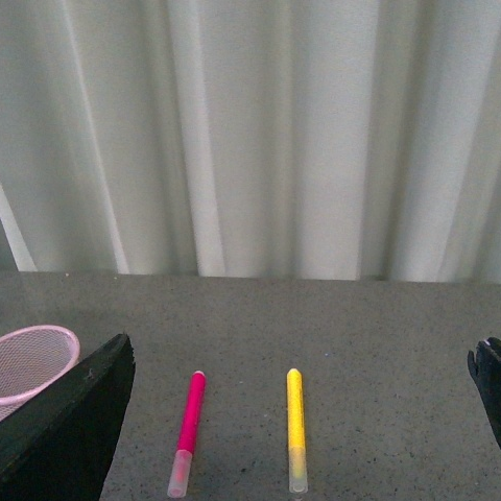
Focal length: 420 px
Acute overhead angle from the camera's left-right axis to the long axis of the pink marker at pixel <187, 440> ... 87°
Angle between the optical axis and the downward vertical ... 61°
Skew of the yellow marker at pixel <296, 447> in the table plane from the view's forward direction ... 4°
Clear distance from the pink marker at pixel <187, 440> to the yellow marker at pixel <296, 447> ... 8.6 centimetres
